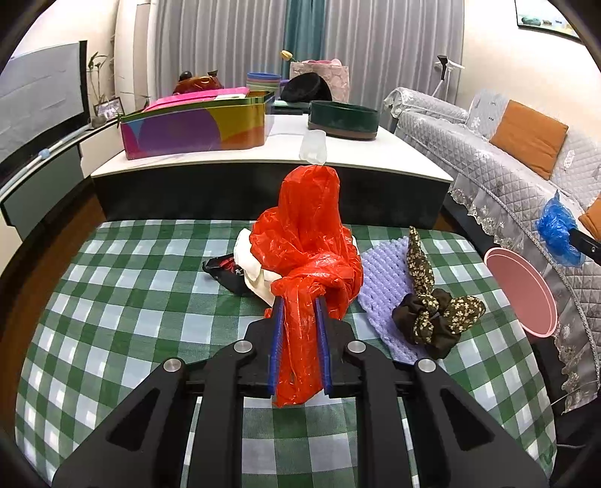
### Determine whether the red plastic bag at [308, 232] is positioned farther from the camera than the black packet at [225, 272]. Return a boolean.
False

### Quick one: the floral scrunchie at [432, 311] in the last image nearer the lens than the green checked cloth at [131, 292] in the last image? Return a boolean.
True

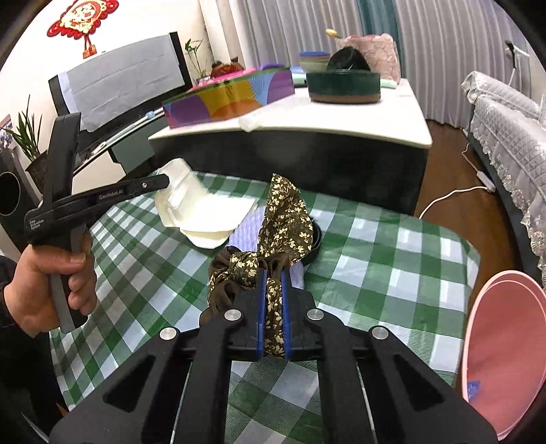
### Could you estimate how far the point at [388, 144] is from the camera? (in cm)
18.5 cm.

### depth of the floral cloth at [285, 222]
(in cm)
14.4 cm.

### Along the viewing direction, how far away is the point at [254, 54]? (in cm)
167.9 cm.

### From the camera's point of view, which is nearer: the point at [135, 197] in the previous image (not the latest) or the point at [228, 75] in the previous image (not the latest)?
The point at [135, 197] in the previous image (not the latest).

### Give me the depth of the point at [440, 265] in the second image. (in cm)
16.7 cm.

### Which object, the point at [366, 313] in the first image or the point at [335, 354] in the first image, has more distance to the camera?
The point at [366, 313] in the first image.

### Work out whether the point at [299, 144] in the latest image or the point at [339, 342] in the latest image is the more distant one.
The point at [299, 144] in the latest image.

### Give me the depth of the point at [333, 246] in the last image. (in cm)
22.1 cm.

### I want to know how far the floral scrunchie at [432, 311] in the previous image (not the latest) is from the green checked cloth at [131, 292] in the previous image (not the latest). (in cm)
32.5 cm.

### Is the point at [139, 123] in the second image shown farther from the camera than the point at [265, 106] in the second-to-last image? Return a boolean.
True

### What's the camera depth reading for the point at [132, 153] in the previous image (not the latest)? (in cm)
27.7 cm.

